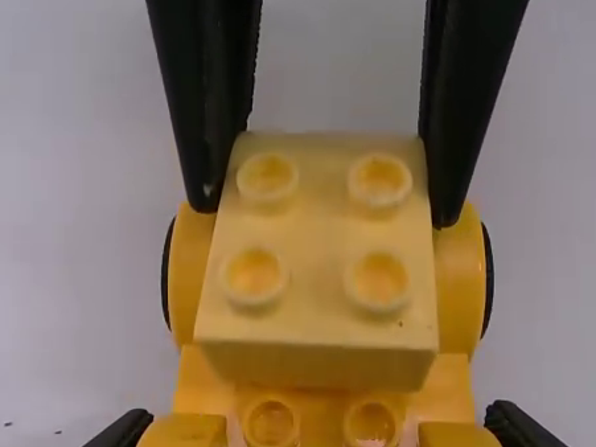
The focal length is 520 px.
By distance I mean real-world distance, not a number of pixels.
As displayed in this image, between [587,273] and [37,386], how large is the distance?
5.07 inches

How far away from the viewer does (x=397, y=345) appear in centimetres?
7.0

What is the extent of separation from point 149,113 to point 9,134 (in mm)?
40

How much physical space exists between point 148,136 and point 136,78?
0.026 m

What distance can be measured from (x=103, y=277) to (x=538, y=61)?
0.145 meters

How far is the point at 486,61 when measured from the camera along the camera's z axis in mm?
68

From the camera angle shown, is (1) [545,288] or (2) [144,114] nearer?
(1) [545,288]

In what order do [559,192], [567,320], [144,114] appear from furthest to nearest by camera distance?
[144,114]
[559,192]
[567,320]

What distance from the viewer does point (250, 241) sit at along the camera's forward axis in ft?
0.258

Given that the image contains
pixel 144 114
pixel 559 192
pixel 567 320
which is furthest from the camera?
pixel 144 114

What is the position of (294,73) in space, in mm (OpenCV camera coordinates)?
(-1, -47, 164)

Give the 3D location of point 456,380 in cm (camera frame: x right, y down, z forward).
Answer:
(2.8, 2.7, 8.8)

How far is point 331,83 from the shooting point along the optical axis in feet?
0.527

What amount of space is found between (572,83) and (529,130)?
2.6 centimetres

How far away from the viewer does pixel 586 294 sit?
0.389 feet

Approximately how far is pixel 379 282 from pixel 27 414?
0.270 feet

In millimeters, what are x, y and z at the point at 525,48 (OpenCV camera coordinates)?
(74, -57, 168)

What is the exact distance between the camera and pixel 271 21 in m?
0.179

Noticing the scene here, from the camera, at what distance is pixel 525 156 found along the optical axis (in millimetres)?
142

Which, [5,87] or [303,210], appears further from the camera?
[5,87]

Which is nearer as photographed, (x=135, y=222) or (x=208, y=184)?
(x=208, y=184)

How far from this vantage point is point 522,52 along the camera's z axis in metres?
0.167

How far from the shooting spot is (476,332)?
0.090m
